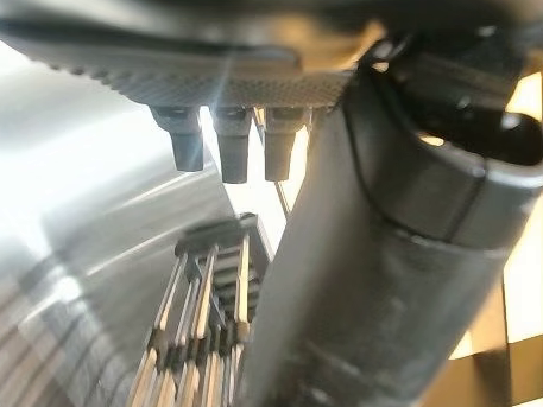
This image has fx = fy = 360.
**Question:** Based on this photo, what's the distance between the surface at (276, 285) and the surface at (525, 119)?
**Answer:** About 0.051 m

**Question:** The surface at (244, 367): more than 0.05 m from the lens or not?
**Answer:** Yep

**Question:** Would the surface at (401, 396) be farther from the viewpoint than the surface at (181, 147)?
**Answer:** Nope

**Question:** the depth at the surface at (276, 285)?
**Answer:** About 0.072 m

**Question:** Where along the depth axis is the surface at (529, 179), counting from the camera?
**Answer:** About 0.047 m

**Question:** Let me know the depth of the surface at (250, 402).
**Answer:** About 0.078 m

